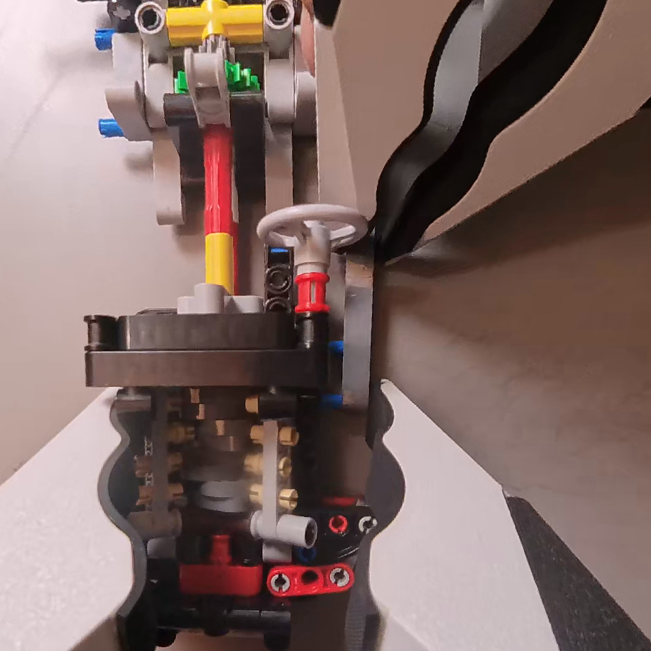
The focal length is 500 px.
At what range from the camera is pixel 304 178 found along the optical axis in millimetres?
165

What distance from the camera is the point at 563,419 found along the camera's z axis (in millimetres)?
159

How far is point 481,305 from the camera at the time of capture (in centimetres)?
16.2

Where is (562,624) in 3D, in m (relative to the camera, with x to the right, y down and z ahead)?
(0.032, 0.042, 0.068)

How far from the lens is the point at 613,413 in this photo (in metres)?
0.159

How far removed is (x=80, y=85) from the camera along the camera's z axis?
16.6 centimetres

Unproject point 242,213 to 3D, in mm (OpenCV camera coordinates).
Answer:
(-28, -32, 162)

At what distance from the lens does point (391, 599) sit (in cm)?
6.8

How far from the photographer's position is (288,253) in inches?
5.44

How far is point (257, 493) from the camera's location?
0.123 m

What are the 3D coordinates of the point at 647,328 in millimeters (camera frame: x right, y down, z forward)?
(91, 4, 163)

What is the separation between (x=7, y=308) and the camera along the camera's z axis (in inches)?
6.17

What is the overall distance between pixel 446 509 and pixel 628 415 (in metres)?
0.098
